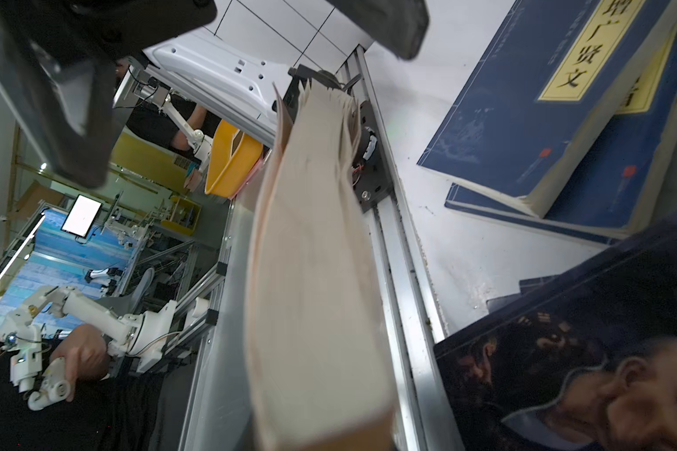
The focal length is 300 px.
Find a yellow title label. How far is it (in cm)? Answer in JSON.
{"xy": [622, 1], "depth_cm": 20.8}
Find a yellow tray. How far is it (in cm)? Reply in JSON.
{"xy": [237, 151], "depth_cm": 78.2}
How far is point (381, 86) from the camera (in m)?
0.499
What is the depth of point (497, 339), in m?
0.162
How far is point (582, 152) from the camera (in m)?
0.199
